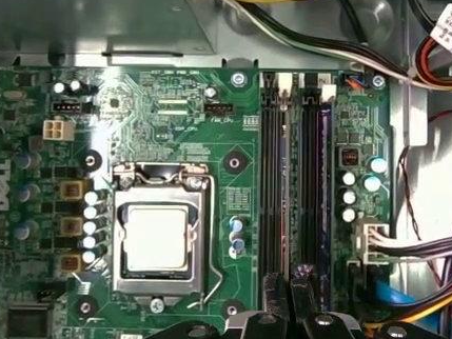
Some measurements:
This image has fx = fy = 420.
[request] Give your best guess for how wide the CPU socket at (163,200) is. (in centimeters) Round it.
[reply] Around 5 cm, I'd say.
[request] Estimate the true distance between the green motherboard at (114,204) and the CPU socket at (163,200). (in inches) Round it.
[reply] roughly 1 in
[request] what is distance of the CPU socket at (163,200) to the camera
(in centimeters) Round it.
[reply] I'd estimate 21 cm.
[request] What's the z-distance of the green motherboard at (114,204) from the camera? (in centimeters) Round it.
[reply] Roughly 21 cm from the viewpoint.
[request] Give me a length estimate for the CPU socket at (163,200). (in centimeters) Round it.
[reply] Somewhere around 7 cm.
